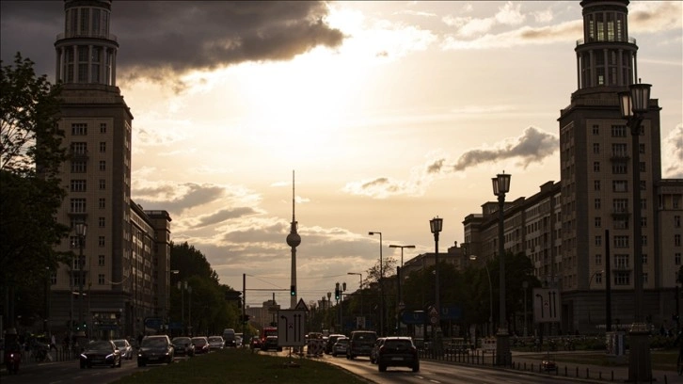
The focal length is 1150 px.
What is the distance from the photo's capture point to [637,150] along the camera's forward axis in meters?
37.5

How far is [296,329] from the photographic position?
4478 centimetres

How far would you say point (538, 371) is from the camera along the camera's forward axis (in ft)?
171

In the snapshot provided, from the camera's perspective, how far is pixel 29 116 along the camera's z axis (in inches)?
2227

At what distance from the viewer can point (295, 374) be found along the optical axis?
42.1 metres

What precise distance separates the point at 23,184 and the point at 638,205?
29.6 meters

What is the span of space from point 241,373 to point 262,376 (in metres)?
3.39

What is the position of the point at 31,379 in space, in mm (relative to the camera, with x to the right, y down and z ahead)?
(-11832, 7164, 43906)

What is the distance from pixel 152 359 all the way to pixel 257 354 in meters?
16.7

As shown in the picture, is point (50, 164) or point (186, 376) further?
point (50, 164)

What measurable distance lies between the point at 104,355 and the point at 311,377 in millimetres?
23932

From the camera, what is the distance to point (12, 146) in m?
56.5

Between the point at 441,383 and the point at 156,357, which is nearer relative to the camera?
the point at 441,383

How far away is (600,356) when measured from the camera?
69.2 m

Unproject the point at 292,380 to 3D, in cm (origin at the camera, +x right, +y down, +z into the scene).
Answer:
(-163, 621, 3788)

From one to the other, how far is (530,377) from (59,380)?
18484mm

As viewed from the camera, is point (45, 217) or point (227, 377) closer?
point (227, 377)

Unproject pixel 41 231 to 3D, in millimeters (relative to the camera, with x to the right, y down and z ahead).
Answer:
(-14571, 1899, 55938)

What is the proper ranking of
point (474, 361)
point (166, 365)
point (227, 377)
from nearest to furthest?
point (227, 377) < point (166, 365) < point (474, 361)

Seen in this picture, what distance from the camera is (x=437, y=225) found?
250ft

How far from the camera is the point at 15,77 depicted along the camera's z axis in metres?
56.8

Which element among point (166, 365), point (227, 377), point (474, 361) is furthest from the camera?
point (474, 361)

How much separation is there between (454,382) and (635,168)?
10.2 m
